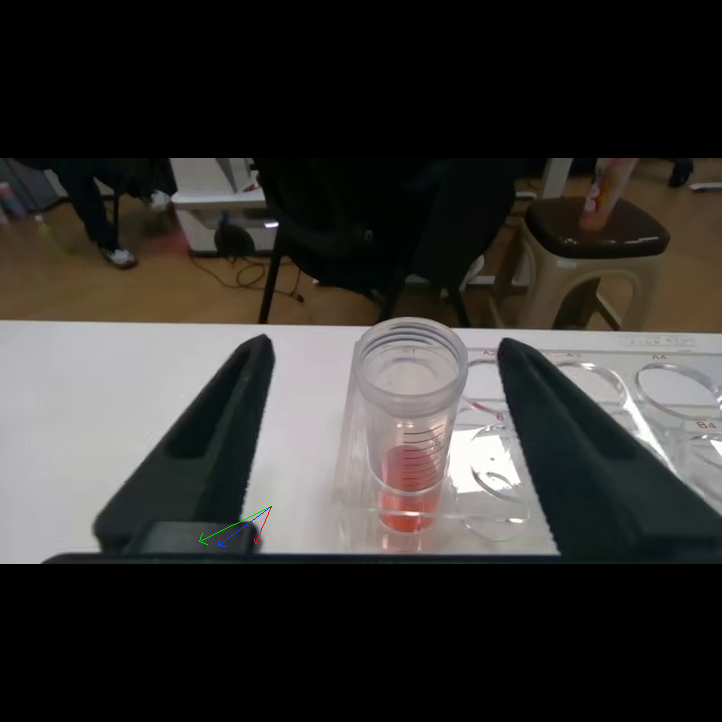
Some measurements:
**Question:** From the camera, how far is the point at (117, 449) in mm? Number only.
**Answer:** 229

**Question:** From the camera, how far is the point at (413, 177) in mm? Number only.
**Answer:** 695

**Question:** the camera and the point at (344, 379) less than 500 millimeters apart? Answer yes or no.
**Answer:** yes

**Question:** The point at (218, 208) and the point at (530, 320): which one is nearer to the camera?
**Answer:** point at (530, 320)

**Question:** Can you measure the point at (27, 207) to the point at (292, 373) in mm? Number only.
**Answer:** 3266

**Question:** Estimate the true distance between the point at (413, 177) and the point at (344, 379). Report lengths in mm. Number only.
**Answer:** 581

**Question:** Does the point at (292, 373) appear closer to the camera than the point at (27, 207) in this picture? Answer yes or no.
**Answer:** yes

